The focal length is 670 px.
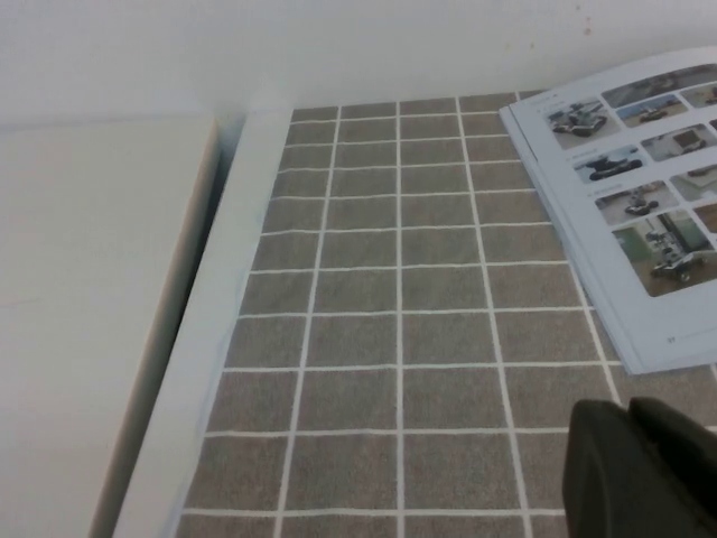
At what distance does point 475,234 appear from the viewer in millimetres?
422

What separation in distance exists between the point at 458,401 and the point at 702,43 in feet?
1.327

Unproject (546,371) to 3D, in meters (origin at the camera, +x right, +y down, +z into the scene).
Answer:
(0.094, 0.046, 0.333)

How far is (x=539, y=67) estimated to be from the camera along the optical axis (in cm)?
56.1

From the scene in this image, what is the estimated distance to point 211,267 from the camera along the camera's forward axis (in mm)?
423

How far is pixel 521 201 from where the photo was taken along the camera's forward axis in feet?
1.460

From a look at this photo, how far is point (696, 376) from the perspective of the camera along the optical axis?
322mm

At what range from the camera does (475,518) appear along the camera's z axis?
27.6 cm

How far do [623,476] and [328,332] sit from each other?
0.286m

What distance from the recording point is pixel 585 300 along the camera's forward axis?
0.368 m

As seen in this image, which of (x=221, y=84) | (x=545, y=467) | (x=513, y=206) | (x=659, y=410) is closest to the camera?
(x=659, y=410)

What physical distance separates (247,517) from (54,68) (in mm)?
441

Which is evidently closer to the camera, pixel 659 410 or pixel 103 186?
pixel 659 410

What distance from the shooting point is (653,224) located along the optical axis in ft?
1.270

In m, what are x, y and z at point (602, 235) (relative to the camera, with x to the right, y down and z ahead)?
(0.144, -0.024, 0.396)

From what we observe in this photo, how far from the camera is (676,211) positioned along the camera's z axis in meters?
0.389

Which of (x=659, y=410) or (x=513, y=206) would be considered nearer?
(x=659, y=410)

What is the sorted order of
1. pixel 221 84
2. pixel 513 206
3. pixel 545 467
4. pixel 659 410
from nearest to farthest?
1. pixel 659 410
2. pixel 545 467
3. pixel 513 206
4. pixel 221 84

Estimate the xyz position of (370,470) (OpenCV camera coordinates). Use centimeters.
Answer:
(0.7, 8.4, 29.8)

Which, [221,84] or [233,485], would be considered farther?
[221,84]

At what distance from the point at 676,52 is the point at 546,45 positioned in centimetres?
9.8

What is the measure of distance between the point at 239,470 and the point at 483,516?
0.353 feet

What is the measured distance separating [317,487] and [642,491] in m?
0.227
